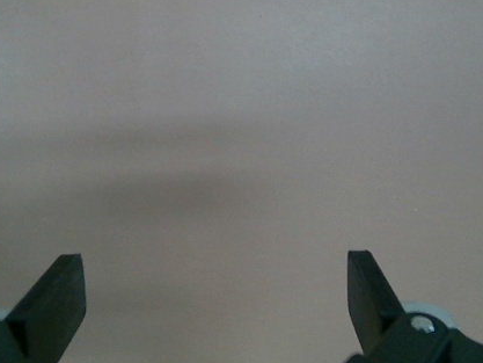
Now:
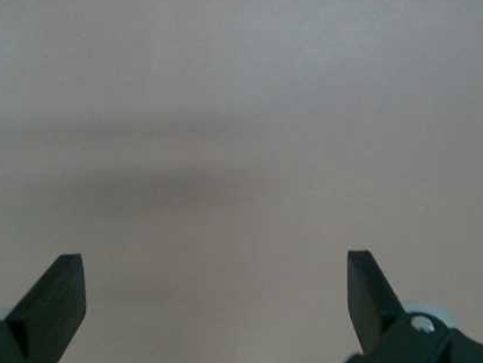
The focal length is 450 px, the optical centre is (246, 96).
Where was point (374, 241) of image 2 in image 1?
[374, 242]
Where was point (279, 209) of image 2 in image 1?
[273, 213]
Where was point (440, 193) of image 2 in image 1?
[434, 193]
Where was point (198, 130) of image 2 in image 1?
[189, 136]
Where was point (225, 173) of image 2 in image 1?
[217, 179]
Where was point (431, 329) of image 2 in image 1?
on the gripper
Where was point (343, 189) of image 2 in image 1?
[336, 192]
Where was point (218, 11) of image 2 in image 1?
[205, 17]
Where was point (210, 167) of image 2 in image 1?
[202, 173]
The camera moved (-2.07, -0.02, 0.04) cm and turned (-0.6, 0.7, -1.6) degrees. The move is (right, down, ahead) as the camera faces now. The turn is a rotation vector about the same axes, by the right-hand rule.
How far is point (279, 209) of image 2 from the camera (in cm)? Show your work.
In image 1: (273, 213)
Lens distortion: small
Corrected for the turn = (273, 213) rotated by (0.6, -0.7, 1.6) degrees = (264, 209)
Shift in x = 264 - 279 = -15 px
Pixels from centre = 264 - 246 = 18 px
Depth = (focal length * move right - pixels from centre * move ahead) / shift = (450 * (-2.07) - 18 * 0.04) / (-15) = (-931.5 - 0.72) / (-15) = -932.22 / (-15) = 62.1 cm
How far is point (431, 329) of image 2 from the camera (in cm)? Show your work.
In image 1: it moves with the camera, so can't triangulate
Estimated depth ≈ 10.2 cm
